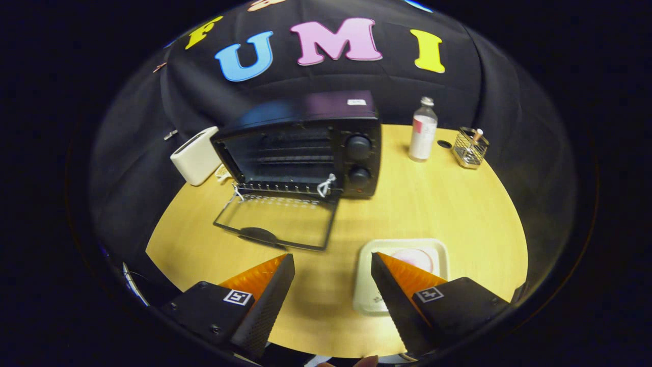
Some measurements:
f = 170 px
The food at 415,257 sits 235 mm from the camera.
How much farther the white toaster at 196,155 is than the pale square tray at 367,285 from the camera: 211 mm.
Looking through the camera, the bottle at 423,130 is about 339 mm away.
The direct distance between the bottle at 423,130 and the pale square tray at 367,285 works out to 398 mm.
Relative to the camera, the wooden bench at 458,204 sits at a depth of 287 mm.
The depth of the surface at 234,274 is 252 mm.
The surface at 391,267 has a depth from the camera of 111 mm.
